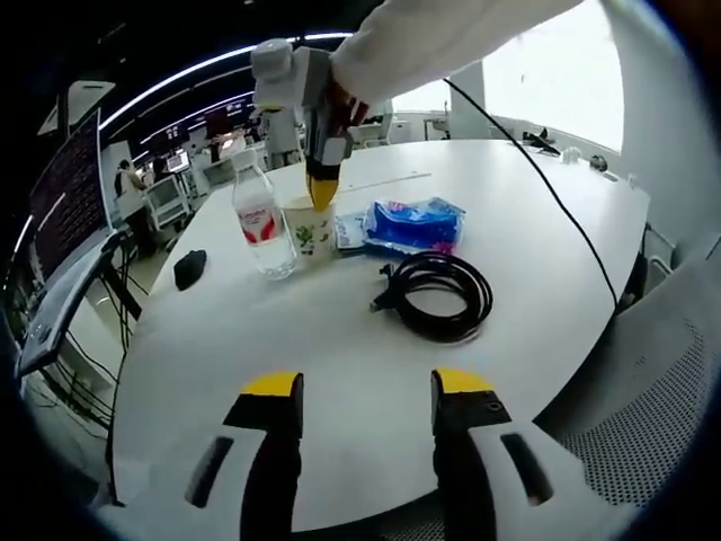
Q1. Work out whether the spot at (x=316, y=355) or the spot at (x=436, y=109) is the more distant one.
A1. The spot at (x=436, y=109)

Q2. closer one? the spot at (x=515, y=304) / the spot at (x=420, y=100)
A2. The spot at (x=515, y=304)

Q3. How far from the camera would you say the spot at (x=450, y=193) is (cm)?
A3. 49.5 centimetres

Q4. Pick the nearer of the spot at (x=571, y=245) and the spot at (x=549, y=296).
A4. The spot at (x=549, y=296)

